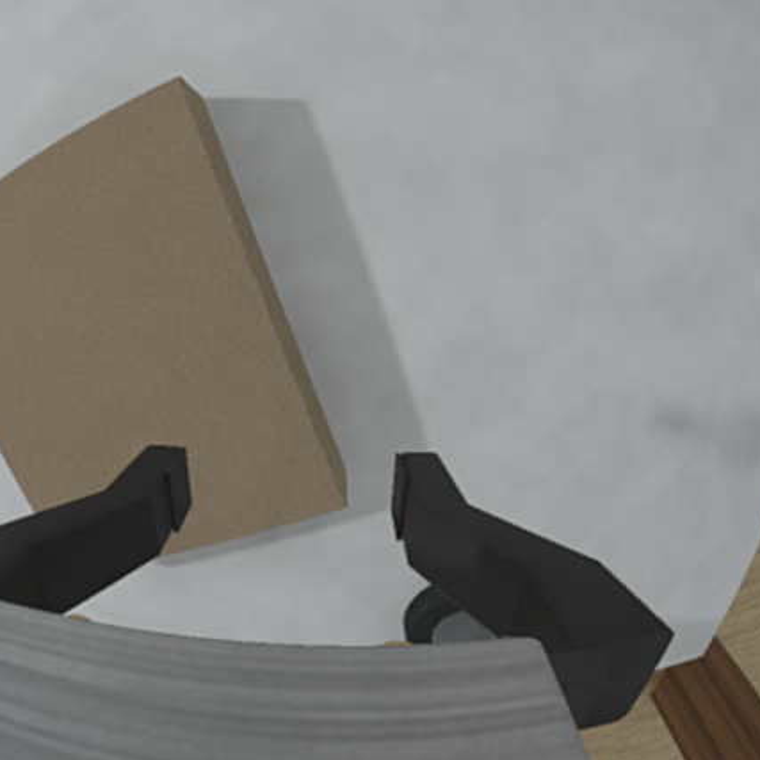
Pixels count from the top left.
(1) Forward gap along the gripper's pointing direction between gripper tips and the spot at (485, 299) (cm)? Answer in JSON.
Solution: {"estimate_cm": 18}
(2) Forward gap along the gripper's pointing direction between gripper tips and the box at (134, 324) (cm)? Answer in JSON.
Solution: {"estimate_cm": 13}
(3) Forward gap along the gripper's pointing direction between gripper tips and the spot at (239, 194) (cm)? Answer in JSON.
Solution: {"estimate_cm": 18}
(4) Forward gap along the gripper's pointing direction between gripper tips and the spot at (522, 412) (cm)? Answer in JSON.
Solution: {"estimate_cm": 18}
